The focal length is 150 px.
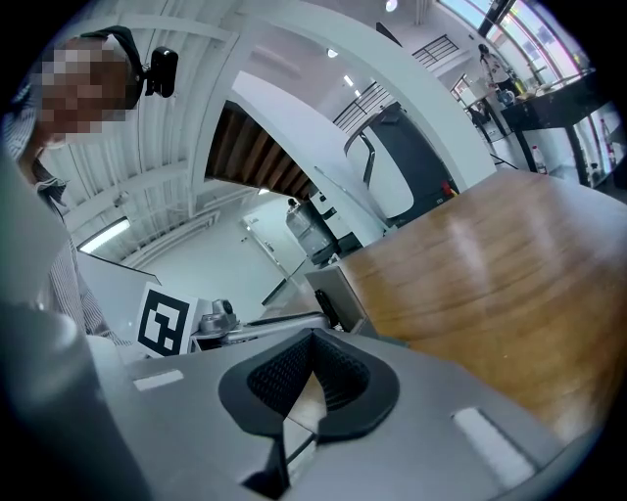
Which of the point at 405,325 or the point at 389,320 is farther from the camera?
the point at 389,320

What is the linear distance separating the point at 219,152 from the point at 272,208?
259.6cm

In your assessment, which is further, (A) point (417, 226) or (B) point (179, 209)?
(B) point (179, 209)

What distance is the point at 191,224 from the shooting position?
7.896 feet

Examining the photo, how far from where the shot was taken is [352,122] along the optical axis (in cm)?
458.0

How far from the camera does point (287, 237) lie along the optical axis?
13.855 feet

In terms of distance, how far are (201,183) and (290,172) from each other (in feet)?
5.160

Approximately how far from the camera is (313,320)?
144 millimetres

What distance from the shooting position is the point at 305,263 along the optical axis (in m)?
4.091

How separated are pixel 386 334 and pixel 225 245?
3.627 m

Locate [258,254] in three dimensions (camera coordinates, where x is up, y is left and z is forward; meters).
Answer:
(-0.055, 1.367, 3.524)

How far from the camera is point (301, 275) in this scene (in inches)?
148.28

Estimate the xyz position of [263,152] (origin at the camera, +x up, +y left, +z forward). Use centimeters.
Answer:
(159.9, 80.0, 201.7)

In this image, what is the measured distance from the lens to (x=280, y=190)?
9.505 feet

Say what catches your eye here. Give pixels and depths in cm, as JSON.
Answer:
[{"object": "pen holder", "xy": [342, 290], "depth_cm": 14.3}]

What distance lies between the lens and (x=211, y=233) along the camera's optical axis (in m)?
2.995

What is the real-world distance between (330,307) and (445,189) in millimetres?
1277

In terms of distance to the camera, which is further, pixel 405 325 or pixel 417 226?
pixel 417 226
